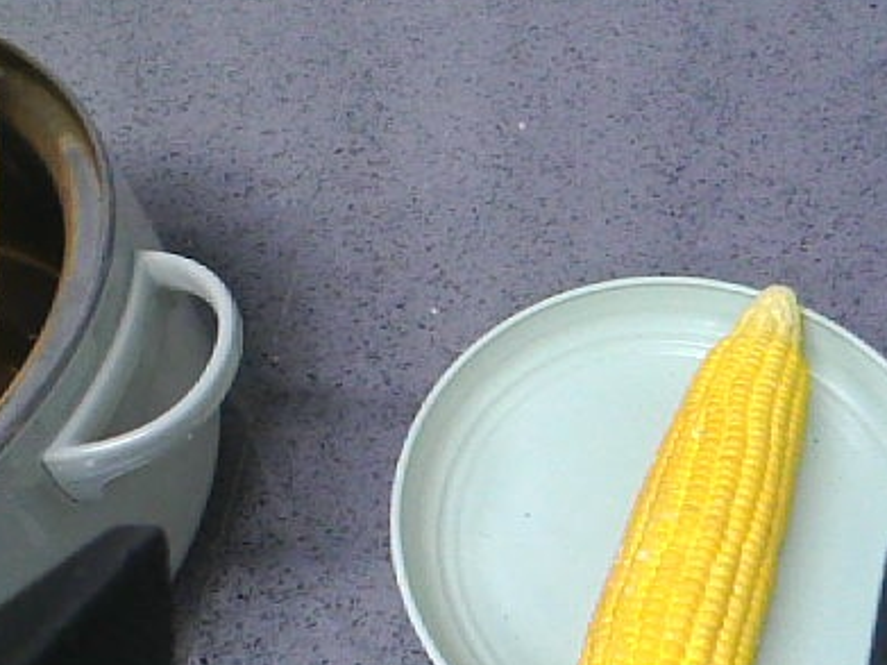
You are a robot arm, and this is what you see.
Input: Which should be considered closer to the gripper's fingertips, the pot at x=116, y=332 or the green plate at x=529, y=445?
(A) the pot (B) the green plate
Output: A
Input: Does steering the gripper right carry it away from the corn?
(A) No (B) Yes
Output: A
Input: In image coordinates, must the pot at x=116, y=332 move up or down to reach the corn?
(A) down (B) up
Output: A
